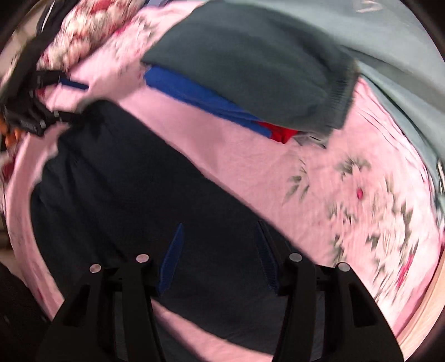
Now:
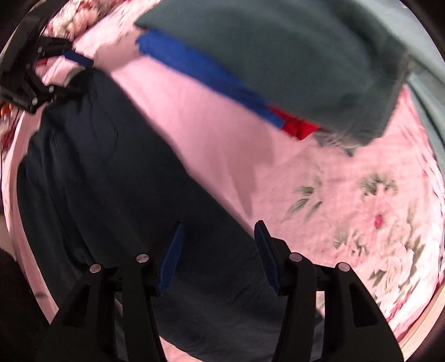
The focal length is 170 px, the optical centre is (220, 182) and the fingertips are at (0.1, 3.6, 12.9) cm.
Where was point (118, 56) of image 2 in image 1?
[123, 87]
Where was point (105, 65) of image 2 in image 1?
[110, 95]
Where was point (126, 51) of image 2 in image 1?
[129, 83]
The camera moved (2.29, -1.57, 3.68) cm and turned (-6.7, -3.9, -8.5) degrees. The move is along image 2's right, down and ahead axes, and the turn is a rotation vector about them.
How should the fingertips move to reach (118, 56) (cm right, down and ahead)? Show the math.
Match in image 1: (123, 87)
Lens distortion: too large to triangulate
Depth: about 13.5 cm
Right of the camera: about -12.3 cm
Down from the camera: about -15.2 cm
Offset = (right, down, depth) - fingertips = (-12.3, -15.2, 13.5) - (0.1, 3.6, 12.9) = (-12.4, -18.8, 0.6) cm
If I closed now, would that point be between the fingertips? no
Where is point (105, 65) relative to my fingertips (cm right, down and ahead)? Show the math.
Match in image 1: (110, 95)
Lens distortion: too large to triangulate
Depth: about 13.5 cm
Right of the camera: about -14.2 cm
Down from the camera: about -14.3 cm
Offset = (right, down, depth) - fingertips = (-14.2, -14.3, 13.5) - (0.1, 3.6, 12.9) = (-14.3, -17.9, 0.6) cm
If I closed now, would that point be between the fingertips? no
